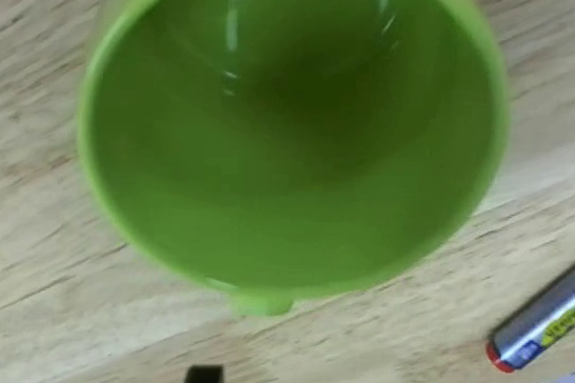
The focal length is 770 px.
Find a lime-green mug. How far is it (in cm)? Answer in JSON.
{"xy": [295, 94], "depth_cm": 23.9}
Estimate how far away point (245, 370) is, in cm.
36.2
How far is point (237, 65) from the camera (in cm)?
23.5
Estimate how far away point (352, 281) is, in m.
0.182
